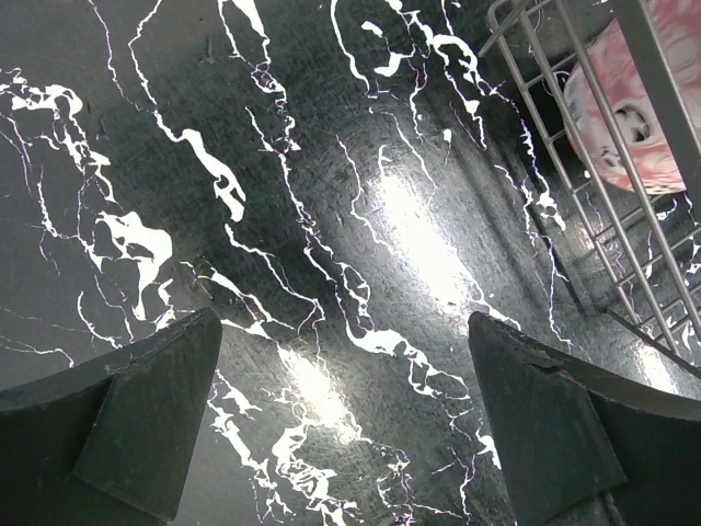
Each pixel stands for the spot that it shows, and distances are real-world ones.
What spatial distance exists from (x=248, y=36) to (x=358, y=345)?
0.175 m

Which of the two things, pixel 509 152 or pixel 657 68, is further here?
pixel 509 152

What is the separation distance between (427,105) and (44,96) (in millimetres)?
193

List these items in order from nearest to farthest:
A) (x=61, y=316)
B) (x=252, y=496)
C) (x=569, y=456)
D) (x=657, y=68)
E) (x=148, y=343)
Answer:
(x=569, y=456) → (x=148, y=343) → (x=657, y=68) → (x=61, y=316) → (x=252, y=496)

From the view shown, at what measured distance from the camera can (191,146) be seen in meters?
0.218

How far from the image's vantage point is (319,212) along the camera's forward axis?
0.232m

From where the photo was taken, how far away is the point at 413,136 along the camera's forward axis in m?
0.234

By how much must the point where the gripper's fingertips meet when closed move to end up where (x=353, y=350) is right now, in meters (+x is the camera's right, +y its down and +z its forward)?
(0.003, 0.029, 0.097)

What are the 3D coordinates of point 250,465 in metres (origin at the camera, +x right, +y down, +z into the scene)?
(-0.060, 0.116, 0.248)

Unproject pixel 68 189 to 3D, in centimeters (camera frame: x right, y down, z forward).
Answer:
(-14.3, -3.9, 21.3)

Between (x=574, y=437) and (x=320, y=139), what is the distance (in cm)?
18.6

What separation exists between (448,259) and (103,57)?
0.206 metres

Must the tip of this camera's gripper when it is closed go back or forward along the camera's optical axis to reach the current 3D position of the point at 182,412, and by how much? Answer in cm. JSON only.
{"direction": "back", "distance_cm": 3.4}

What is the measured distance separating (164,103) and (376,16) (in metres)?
0.118

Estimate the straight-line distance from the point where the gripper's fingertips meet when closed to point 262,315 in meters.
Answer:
0.100

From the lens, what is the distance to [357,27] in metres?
0.221

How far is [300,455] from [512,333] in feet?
0.583

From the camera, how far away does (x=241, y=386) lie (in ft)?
0.789

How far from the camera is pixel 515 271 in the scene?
25.4 centimetres

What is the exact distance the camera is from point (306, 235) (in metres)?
0.233

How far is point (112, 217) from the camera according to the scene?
218 millimetres

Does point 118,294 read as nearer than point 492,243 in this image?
Yes

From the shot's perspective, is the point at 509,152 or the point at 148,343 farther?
the point at 509,152

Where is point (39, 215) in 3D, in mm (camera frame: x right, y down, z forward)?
(-157, -26, 213)

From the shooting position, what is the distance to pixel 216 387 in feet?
0.783

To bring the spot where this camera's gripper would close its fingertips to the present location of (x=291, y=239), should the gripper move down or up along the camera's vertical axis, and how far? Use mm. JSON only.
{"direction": "up", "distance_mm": 34}

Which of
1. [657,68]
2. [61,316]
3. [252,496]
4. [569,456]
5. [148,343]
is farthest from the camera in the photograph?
[252,496]
